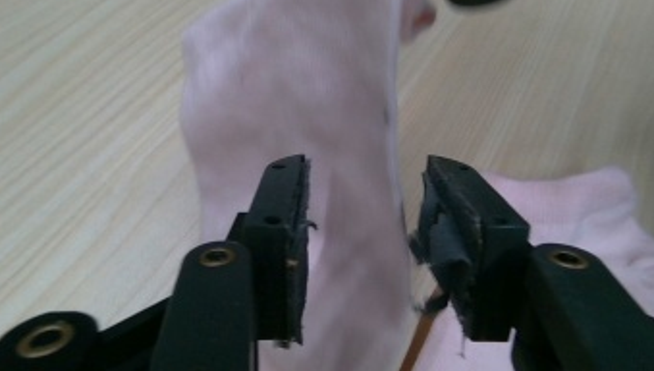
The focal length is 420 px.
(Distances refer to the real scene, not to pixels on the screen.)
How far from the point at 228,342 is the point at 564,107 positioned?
9.13 inches

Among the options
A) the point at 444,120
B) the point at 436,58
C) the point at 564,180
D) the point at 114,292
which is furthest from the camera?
the point at 436,58

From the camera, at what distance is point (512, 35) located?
25.3 cm

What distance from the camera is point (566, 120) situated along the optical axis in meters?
0.221

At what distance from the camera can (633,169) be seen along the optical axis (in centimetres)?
20.8

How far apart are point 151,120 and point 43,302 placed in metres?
0.088

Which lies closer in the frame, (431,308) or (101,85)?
(431,308)

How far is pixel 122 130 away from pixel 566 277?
0.190m

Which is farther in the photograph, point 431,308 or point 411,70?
point 411,70

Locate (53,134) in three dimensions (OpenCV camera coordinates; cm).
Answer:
(-12.6, -2.4, 19.0)

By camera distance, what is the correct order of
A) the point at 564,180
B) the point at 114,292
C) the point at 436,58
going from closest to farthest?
the point at 114,292
the point at 564,180
the point at 436,58

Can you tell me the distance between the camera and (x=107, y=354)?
0.206 feet

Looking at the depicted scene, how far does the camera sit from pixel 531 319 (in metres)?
0.070

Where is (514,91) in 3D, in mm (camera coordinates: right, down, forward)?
(104, -52, 228)

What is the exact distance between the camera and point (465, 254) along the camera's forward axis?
7.8 centimetres

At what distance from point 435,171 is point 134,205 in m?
0.133

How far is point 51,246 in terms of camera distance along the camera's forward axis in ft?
0.539

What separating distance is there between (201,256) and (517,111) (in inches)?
7.89

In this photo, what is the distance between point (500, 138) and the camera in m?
0.211

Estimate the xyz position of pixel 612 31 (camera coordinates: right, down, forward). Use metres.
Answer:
(0.185, -0.100, 0.264)

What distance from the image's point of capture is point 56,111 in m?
0.197

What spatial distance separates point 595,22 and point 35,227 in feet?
1.097

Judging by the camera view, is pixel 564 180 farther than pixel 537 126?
No
